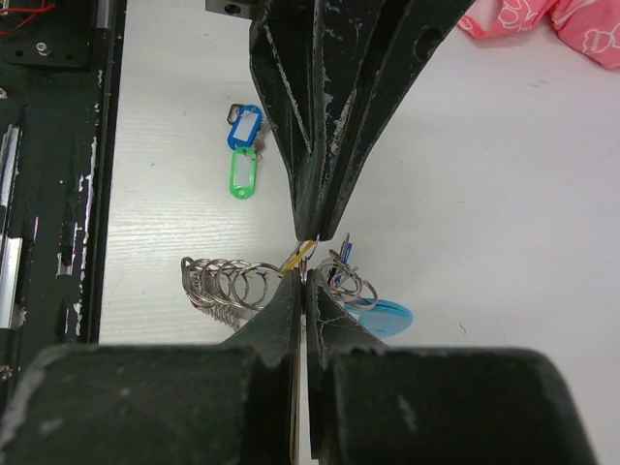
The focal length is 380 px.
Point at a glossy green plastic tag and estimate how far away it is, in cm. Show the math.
Location: (242, 188)
Edge pixels: (241, 199), (245, 148)
Apparent size = sqrt((245 - 241)^2 + (199 - 148)^2) = 51 px
Actual size ≈ 4.8 cm
Distance = focal length * actual size / apparent size = 380 * 4.8 / 51 = 35.8 cm
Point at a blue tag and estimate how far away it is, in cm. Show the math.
Location: (244, 131)
Edge pixels: (236, 149), (255, 106)
Apparent size = sqrt((255 - 236)^2 + (149 - 106)^2) = 47 px
Actual size ≈ 4.5 cm
Distance = focal length * actual size / apparent size = 380 * 4.5 / 47 = 36.4 cm
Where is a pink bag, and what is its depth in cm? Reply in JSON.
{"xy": [586, 24], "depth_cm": 42.8}
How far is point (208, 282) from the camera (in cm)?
17.0
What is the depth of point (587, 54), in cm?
45.2
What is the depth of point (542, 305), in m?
0.359
